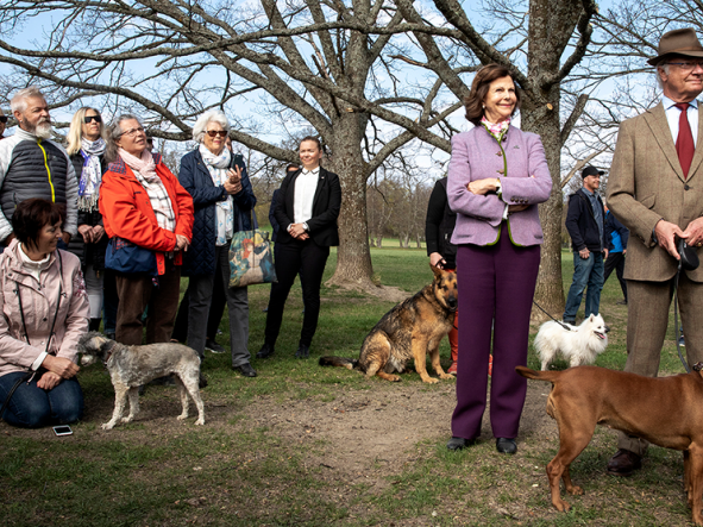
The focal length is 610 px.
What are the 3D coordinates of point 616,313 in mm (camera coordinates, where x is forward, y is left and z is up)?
(11861, -5316, -1003)

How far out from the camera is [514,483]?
11.2 feet

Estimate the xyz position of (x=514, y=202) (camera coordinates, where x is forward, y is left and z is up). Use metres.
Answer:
(3.62, -0.98, 0.37)

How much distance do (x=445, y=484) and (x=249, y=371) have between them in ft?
10.0

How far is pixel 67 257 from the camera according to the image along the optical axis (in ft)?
15.4

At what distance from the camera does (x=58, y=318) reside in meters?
4.60

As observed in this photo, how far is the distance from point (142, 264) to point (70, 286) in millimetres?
680

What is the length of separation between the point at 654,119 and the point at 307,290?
422 centimetres

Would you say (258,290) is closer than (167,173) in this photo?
No

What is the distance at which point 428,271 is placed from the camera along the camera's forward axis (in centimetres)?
2296

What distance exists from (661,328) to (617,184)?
0.90 m

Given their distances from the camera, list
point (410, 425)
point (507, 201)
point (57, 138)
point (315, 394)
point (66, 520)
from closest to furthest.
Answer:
point (66, 520)
point (507, 201)
point (410, 425)
point (315, 394)
point (57, 138)

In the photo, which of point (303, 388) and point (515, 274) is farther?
point (303, 388)

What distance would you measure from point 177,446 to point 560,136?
730cm

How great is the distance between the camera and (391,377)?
6.06 metres

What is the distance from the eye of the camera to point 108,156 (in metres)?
5.40

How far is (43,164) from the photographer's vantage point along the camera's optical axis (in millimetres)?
5570

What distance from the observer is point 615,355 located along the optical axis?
7547 mm

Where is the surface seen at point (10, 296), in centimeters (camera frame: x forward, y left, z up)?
(444, 231, -23)

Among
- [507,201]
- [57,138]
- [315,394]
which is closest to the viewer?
[507,201]

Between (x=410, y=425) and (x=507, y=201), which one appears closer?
(x=507, y=201)

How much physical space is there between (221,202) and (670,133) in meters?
4.12

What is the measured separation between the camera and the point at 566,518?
3.00 m
